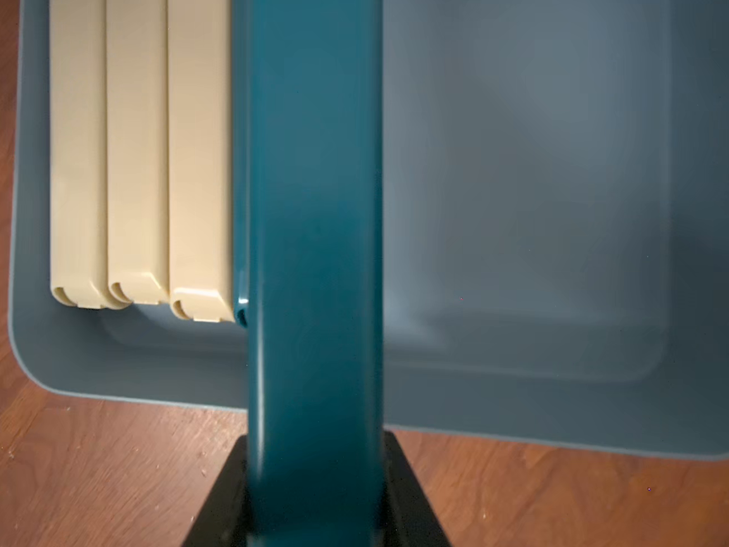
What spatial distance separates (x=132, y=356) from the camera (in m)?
0.17

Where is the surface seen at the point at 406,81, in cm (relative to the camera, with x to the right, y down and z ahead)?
(1.8, -8.0, 16.5)

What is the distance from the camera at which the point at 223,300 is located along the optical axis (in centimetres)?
14.2

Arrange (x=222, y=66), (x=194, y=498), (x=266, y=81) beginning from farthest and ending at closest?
(x=194, y=498) > (x=222, y=66) > (x=266, y=81)

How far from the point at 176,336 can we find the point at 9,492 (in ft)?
0.41

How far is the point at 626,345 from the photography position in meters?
0.17

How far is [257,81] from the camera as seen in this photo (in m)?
0.07

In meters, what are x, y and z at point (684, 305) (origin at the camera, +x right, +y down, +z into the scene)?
(0.121, 0.011, 0.159)

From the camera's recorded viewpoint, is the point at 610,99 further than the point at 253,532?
Yes

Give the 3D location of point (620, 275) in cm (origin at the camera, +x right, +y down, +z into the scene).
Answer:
(10.3, 0.0, 16.5)

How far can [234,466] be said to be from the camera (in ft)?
0.27

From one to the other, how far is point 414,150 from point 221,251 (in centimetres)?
9.2

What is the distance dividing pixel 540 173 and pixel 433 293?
65 mm

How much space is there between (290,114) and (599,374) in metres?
0.16

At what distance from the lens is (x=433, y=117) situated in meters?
0.17

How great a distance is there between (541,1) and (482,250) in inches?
3.94

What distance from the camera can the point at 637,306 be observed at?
0.543 ft

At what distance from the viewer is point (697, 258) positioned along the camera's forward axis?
153 mm

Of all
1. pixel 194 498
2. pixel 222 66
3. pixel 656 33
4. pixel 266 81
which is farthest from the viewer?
pixel 194 498

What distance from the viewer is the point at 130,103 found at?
138 millimetres

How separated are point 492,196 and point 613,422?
0.09m

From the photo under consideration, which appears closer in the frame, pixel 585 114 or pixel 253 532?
pixel 253 532

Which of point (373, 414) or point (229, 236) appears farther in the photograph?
point (229, 236)
